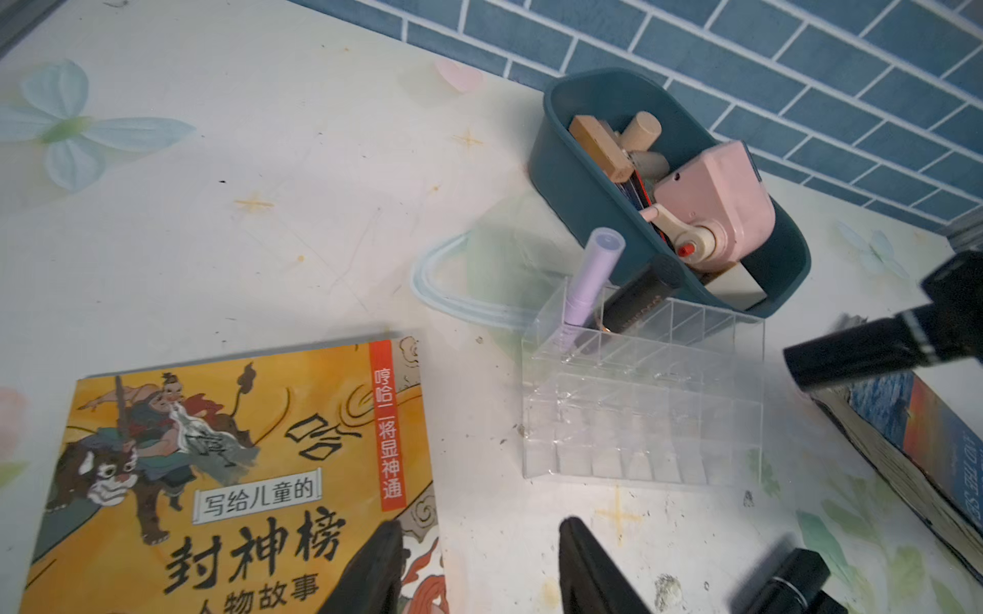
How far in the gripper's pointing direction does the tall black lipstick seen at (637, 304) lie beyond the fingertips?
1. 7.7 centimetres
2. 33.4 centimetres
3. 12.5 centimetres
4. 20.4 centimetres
3. 12.5 centimetres
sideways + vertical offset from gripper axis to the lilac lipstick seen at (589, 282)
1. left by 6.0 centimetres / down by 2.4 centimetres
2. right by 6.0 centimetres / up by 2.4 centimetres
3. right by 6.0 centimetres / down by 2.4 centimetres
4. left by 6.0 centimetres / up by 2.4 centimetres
2. right by 6.0 centimetres / up by 2.4 centimetres
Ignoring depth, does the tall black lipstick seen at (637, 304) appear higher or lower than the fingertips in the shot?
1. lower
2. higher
2. higher
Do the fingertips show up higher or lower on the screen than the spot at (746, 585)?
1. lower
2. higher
2. higher
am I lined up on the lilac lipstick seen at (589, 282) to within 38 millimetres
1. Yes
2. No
2. No
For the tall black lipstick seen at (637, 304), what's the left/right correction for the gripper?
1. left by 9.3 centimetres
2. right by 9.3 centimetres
2. right by 9.3 centimetres
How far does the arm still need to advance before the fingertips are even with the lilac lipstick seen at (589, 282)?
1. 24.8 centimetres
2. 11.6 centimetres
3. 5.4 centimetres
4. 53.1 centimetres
2. 11.6 centimetres
